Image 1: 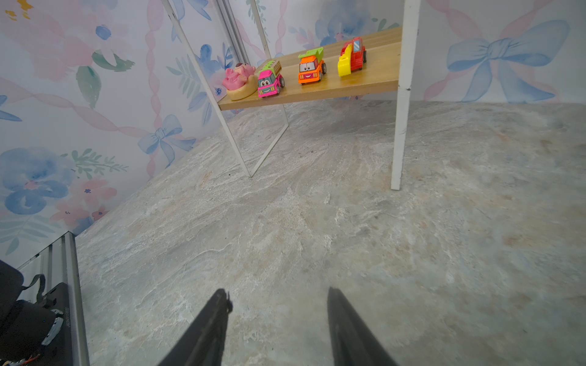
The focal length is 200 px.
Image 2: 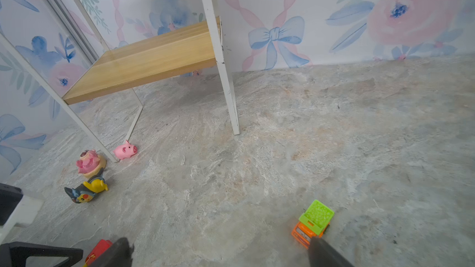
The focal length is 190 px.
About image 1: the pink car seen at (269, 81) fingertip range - 26.2cm
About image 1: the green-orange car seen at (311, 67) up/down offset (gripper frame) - Up: 9.3cm
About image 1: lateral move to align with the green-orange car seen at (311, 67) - Right: 4.8cm
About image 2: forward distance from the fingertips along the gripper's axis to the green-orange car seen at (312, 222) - 9.3cm
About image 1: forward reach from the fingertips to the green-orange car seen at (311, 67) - 24.0cm
